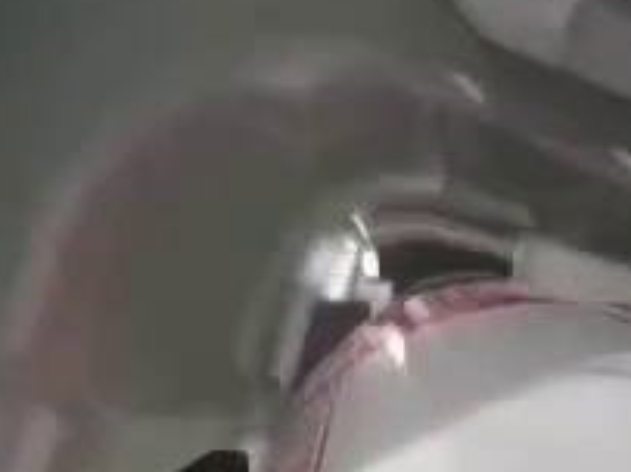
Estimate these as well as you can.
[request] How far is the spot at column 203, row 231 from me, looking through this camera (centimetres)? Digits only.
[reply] 20
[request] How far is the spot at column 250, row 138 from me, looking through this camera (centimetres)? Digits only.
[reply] 20
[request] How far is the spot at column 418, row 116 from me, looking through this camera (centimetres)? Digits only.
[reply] 19
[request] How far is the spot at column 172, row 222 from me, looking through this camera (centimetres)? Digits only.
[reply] 20
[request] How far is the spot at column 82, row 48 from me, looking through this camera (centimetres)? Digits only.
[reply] 20
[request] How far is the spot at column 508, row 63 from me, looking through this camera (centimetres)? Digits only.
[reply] 19
